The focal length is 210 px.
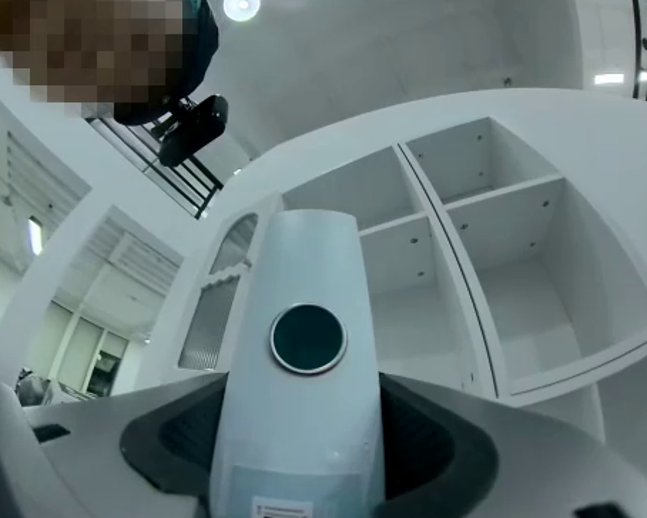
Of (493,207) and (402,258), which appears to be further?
(402,258)

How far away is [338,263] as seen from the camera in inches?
4.79

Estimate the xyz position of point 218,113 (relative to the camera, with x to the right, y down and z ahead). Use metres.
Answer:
(-0.111, -0.161, 0.195)

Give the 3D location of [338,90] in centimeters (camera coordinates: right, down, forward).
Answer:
(28.8, -279.8, 307.5)

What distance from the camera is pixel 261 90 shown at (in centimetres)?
299.6

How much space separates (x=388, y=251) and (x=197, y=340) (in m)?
0.50

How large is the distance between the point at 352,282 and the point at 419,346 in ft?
1.47

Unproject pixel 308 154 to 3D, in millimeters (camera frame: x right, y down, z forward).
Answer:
(-105, -794, 1540)

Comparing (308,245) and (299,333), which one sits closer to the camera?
(299,333)

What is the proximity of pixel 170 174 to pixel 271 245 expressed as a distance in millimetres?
2647

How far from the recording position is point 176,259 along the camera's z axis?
5.545 feet

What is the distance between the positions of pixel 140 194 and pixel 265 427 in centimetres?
210.6

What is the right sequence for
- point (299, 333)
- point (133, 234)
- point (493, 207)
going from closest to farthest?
point (299, 333)
point (493, 207)
point (133, 234)

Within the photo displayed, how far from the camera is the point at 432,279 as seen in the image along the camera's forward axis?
525 millimetres

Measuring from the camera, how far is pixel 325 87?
119.29 inches

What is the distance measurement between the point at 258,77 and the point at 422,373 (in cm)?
420.2

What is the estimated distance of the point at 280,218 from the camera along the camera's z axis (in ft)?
0.45

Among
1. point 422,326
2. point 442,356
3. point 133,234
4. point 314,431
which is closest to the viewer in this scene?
point 314,431

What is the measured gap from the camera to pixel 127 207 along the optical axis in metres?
1.31

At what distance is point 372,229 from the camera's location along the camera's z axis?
41.5cm

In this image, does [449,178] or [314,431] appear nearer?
[314,431]

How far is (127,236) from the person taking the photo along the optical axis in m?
1.61

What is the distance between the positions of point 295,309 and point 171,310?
5.060 feet
